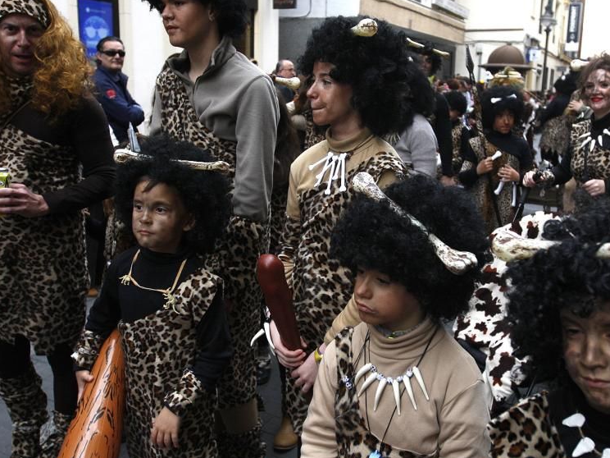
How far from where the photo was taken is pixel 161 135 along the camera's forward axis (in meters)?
2.55

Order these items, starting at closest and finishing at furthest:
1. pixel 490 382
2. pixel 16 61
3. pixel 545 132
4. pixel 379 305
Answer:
pixel 379 305 → pixel 490 382 → pixel 16 61 → pixel 545 132

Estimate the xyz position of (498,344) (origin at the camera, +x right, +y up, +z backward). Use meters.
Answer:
(0.74, -0.44, -2.38)

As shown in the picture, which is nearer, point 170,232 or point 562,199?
point 170,232

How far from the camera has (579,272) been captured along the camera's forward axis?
54.7 inches

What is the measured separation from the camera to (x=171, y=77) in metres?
2.90

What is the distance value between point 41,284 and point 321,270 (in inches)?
50.6

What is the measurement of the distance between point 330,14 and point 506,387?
53.0 ft

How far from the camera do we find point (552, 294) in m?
1.48

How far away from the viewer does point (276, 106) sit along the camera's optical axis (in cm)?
281

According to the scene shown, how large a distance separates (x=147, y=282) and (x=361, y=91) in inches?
44.1

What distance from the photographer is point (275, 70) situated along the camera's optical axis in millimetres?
9898

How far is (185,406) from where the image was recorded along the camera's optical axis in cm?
224

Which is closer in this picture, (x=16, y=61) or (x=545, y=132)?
(x=16, y=61)

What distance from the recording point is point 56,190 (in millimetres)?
2833

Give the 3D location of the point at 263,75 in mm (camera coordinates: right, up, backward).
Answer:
(-178, 663, -2719)

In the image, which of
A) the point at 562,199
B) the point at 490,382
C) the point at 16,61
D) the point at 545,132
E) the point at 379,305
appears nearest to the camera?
the point at 379,305

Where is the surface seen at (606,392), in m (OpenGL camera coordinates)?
(0.69, -0.37, -1.41)

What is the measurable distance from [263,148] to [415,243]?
3.52 feet

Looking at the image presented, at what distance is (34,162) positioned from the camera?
2.82 metres

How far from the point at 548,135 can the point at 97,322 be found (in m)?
6.44

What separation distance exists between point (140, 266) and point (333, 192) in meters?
0.79

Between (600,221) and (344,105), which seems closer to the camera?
(600,221)
